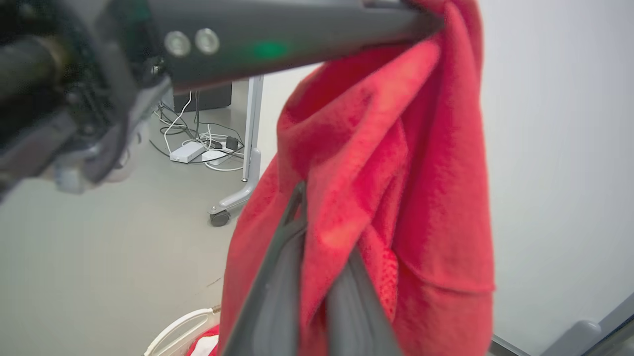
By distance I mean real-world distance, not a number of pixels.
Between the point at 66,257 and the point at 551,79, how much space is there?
1.170m

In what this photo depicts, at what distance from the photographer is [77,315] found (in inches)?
19.97

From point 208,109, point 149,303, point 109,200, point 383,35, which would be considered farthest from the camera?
point 208,109

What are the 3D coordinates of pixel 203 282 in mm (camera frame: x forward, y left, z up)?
(643, 299, -287)

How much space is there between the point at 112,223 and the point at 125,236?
0.269 ft

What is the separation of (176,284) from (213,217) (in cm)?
23.8

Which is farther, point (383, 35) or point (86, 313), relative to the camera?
point (86, 313)

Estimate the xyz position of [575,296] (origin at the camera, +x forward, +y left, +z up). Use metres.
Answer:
(0.453, -0.530, -0.245)

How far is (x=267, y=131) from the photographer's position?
819 millimetres

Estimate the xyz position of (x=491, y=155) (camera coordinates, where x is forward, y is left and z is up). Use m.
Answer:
(0.476, -0.356, 0.041)

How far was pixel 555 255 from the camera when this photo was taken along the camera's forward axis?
0.456 meters

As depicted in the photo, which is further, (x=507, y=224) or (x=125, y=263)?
(x=125, y=263)

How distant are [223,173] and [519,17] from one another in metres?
1.118

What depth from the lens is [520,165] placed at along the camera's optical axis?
17.78 inches

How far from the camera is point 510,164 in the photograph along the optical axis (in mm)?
461

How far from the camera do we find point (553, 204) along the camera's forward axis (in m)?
0.437

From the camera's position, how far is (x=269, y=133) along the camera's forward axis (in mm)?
817

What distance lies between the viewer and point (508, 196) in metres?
0.477

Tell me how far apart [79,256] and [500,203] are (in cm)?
105.2

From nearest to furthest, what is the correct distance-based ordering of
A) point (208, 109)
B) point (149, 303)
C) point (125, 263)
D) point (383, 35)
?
point (383, 35)
point (149, 303)
point (125, 263)
point (208, 109)

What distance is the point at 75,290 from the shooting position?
1.817 feet

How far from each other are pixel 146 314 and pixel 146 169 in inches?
27.98

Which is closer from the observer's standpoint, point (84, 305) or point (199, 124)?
point (84, 305)
